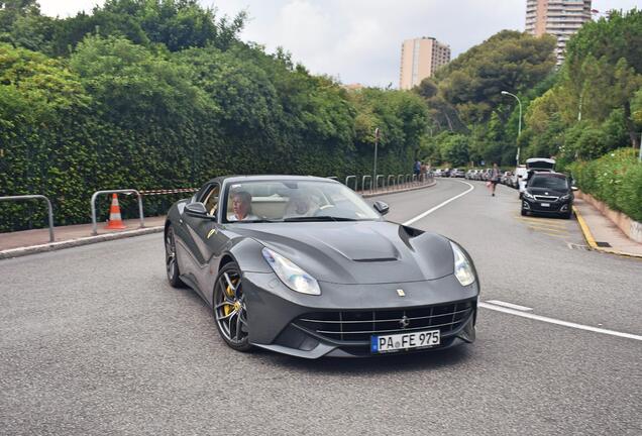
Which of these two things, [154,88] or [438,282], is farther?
[154,88]

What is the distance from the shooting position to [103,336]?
5113 mm

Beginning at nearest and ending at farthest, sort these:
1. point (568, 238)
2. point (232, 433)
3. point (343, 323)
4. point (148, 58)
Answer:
point (232, 433)
point (343, 323)
point (568, 238)
point (148, 58)

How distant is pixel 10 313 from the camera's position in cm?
594

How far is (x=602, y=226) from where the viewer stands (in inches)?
672

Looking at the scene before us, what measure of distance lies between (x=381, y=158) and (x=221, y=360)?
136 feet

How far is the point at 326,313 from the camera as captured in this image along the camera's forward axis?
13.6 ft

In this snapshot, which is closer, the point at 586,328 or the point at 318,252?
the point at 318,252

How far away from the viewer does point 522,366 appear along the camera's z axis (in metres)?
4.50

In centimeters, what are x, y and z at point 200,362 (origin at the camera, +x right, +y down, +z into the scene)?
(-87, 104, 445)

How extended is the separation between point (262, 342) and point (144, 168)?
44.6ft

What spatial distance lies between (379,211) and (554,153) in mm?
57809

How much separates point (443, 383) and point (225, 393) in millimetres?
1428

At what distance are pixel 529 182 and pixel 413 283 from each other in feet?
62.0

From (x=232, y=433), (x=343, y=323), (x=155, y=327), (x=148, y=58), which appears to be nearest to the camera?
(x=232, y=433)

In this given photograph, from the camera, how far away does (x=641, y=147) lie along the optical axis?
19594 millimetres

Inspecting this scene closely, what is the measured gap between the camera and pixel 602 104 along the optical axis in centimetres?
3312

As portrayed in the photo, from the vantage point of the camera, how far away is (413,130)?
51594mm

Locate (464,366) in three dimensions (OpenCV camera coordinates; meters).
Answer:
(1.03, 1.07, 4.43)

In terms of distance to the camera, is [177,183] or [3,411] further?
[177,183]

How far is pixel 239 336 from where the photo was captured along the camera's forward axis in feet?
15.3

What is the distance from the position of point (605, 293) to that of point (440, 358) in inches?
158

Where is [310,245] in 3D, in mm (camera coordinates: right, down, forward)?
(-81, 212, 4711)
